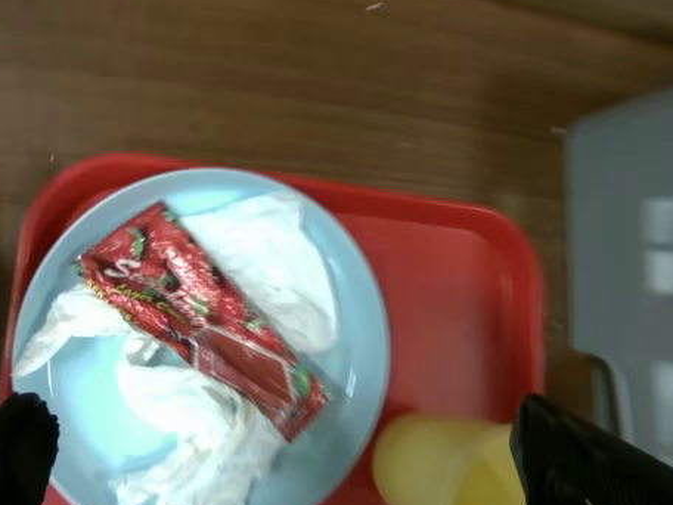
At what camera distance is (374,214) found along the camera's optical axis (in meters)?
0.296

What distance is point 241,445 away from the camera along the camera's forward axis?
251 millimetres

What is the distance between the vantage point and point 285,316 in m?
0.267

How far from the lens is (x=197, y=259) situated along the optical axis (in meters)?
0.242

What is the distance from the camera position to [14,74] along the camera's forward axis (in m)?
0.232

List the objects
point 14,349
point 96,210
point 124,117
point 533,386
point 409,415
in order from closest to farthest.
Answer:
point 14,349 → point 96,210 → point 124,117 → point 409,415 → point 533,386

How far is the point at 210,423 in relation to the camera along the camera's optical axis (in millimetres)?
245

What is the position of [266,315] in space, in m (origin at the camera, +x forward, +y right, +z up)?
(0.258, -0.039, -0.034)

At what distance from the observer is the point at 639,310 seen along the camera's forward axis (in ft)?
0.980

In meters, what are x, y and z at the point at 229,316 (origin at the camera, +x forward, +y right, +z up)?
(0.239, -0.055, -0.032)

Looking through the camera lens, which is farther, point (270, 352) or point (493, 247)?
point (493, 247)

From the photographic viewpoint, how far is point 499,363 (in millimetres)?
319

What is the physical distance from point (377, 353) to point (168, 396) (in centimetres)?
11.3

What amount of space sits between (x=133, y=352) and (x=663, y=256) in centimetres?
29.6

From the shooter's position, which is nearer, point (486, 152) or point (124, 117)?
point (124, 117)

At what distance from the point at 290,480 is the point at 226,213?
0.146m

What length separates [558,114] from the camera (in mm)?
364

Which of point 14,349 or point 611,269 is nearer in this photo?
point 14,349

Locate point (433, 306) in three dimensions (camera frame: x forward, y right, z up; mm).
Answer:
(306, 59, -33)

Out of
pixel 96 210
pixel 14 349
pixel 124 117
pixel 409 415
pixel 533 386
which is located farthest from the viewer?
pixel 533 386

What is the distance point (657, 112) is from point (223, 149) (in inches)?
9.94

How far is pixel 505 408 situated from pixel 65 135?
30.7 centimetres

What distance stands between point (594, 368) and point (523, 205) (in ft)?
0.389
